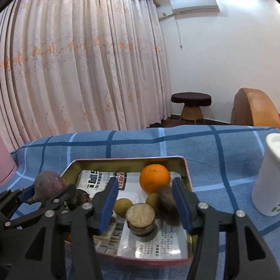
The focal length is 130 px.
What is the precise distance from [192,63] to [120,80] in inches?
54.32

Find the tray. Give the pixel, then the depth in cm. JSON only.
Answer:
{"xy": [126, 161], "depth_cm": 21.2}

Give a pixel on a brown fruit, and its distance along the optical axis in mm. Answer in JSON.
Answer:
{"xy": [167, 204], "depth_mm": 135}

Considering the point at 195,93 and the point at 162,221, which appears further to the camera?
the point at 195,93

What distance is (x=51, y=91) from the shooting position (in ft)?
2.84

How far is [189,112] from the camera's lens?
181.9 centimetres

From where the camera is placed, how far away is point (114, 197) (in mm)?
96

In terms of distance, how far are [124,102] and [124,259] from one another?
1.54 meters

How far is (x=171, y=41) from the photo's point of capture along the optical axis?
6.009 ft

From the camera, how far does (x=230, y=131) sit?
0.711 ft

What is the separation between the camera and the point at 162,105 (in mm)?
2238

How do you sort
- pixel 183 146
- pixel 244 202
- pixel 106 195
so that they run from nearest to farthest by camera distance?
1. pixel 106 195
2. pixel 244 202
3. pixel 183 146

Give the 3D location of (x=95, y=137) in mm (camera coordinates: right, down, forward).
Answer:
(-97, -7, 276)

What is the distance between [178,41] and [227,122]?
170.4 cm

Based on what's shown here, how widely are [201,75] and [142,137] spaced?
225.1cm

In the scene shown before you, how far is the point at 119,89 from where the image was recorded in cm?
140.9

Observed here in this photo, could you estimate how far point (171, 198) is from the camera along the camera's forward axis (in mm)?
139

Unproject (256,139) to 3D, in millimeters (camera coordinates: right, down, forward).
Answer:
(237, -6, 192)

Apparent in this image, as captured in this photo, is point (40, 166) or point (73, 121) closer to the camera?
point (40, 166)
